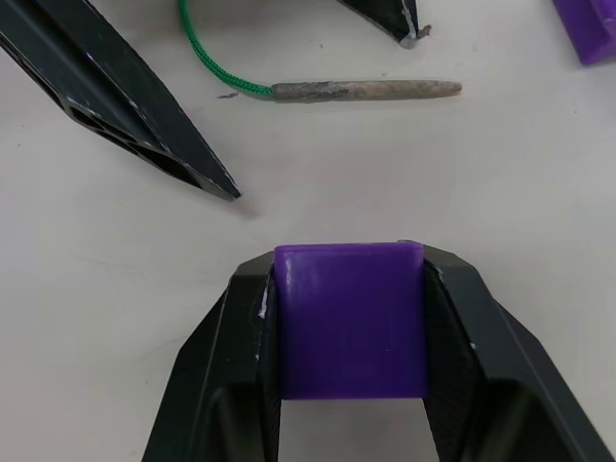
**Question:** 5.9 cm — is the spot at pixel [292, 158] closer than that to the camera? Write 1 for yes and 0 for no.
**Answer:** 0

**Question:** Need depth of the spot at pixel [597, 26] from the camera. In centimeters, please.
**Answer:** about 11.2 cm

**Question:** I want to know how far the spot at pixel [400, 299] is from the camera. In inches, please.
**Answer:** about 3.1 in

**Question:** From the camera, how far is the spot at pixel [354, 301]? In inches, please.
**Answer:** about 3.1 in

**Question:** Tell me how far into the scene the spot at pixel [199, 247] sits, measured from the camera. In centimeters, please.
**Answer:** about 10.5 cm

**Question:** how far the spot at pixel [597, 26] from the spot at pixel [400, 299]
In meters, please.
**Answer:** about 0.100 m

